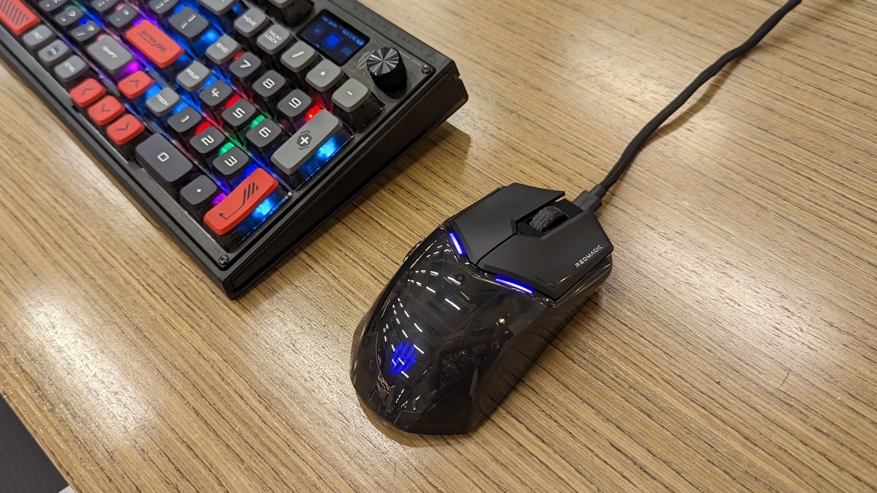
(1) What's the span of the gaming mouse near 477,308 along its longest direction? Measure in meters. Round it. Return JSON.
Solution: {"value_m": 0.12}
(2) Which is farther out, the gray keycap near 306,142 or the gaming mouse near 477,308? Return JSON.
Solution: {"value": "gray keycap"}
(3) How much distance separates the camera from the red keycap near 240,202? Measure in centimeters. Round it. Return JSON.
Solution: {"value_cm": 30}
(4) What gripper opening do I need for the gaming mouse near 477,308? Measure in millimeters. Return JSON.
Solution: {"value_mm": 63}
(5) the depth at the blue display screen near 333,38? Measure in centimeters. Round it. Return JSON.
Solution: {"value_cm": 33}
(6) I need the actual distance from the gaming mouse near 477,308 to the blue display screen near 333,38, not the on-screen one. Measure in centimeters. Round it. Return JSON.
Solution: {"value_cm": 16}
